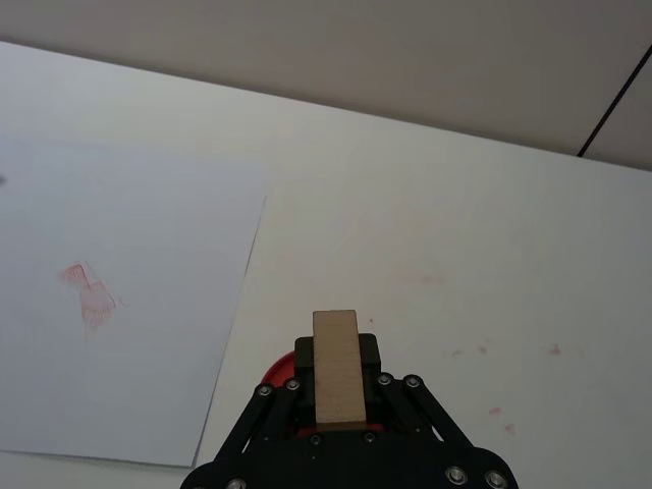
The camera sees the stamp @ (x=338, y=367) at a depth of fourteen centimetres.
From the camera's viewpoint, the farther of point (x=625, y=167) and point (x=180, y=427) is point (x=625, y=167).
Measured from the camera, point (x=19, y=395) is eighteen centimetres away.
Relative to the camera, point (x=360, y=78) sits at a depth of thirty-seven centimetres.
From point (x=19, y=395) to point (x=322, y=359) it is fourteen centimetres.
